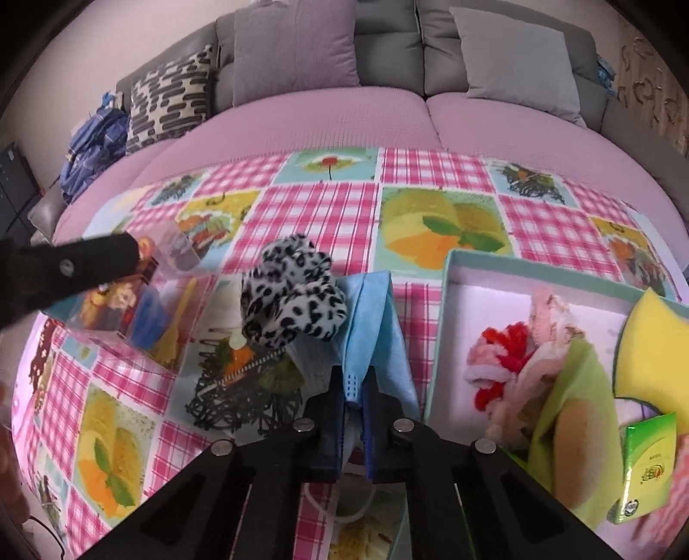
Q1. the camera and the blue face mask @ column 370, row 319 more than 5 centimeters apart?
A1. Yes.

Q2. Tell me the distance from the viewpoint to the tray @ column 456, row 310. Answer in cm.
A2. The camera is 15.4 centimeters from the tray @ column 456, row 310.

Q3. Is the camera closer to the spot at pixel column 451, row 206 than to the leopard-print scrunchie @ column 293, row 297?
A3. No.

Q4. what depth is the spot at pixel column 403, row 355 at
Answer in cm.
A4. About 12.0 centimeters from the camera.

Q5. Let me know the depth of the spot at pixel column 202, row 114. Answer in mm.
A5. The camera is 665 millimeters from the spot at pixel column 202, row 114.

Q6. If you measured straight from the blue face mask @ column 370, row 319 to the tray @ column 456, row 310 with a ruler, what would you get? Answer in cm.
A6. That's roughly 6.5 centimeters.

